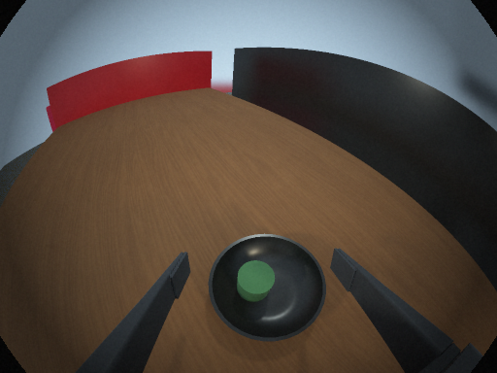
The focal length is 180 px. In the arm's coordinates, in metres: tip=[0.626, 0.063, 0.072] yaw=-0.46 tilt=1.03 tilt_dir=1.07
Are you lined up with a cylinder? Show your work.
Cylinder: pixel (254, 281)
Going straight down, the gripper lands at: (256, 281)
Error right in the image: about -0.001 m
Error up in the image: about 0.000 m
Image right, in the arm's axes = (cos(yaw), sin(yaw)) = (cos(-0.46), sin(-0.46)) = (0.896, -0.444)
Image up, in the arm's axes = (-sin(yaw), cos(yaw)) = (0.444, 0.896)
Move = error right * image right + error up * image up = -0.001 * (0.896, -0.444) + 0.000 * (0.444, 0.896) = (-0.001, 0.000) m
Goal = tip + move = (0.626, 0.063) + (-0.001, 0.000) = (0.625, 0.063) m
Distance to move = sqrt((-0.001)^2 + 0.000^2) = 0.001 m
Lined up (within 0.02 m)? 0.001 < 0.02, so yes
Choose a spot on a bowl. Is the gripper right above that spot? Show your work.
Bowl: pixel (283, 299)
Going straight down, the gripper lands at: (256, 281)
Error right in the image: about 0.027 m
Error up in the image: about -0.009 m
Image right, in the arm's axes = (cos(yaw), sin(yaw)) = (cos(-0.46), sin(-0.46)) = (0.896, -0.444)
Image up, in the arm's axes = (-sin(yaw), cos(yaw)) = (0.444, 0.896)
Move = error right * image right + error up * image up = 0.027 * (0.896, -0.444) + (-0.009) * (0.444, 0.896) = (0.020, -0.020) m
Goal = tip + move = (0.626, 0.063) + (0.020, -0.020) = (0.646, 0.043) m
Distance to move = sqrt(0.020^2 + (-0.020)^2) = 0.028 m
Lined up (within 0.02 m)? 0.028 >= 0.02, so no
